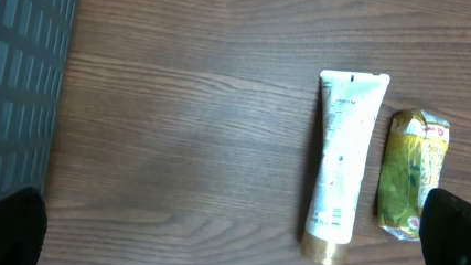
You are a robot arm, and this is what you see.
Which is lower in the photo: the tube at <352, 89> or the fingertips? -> the fingertips
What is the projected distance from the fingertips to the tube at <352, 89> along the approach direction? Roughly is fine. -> around 28 cm
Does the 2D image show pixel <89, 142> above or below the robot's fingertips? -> above
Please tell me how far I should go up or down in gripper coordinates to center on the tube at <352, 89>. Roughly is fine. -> down 11 cm
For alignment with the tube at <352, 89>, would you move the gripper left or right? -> right
